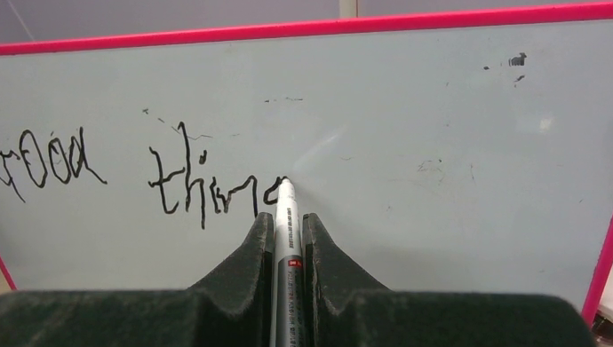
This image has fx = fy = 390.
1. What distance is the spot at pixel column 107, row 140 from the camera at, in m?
0.225m
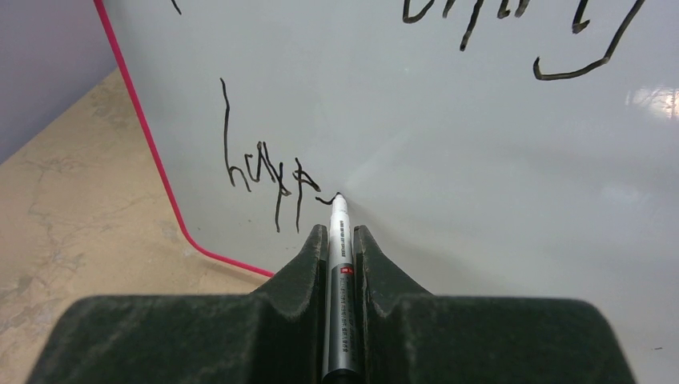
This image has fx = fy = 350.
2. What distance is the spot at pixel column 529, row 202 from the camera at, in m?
0.164m
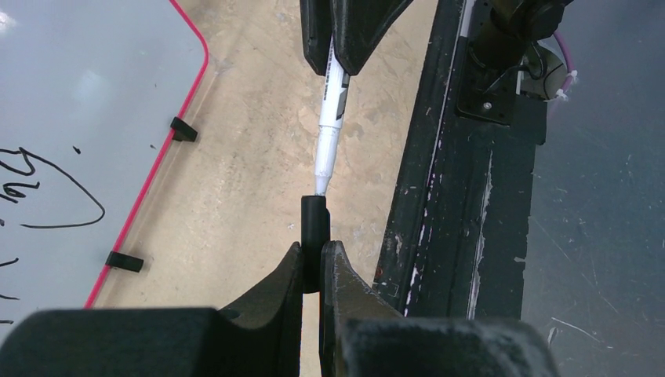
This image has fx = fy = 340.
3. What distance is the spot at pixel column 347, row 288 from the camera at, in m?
0.092m
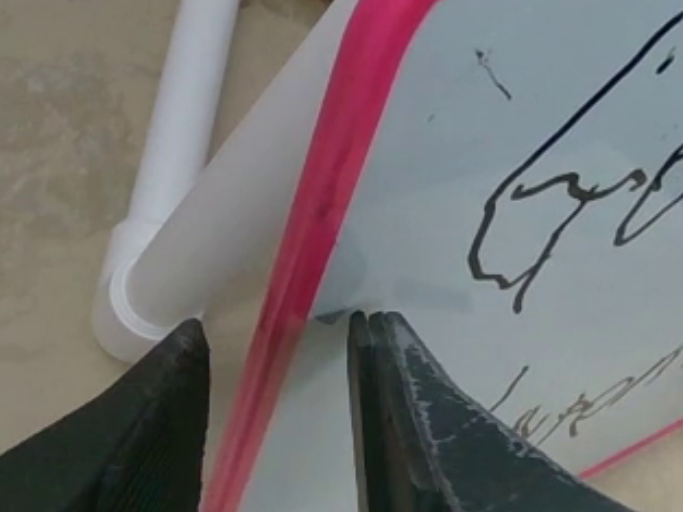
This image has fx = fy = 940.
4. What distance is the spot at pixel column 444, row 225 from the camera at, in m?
0.141m
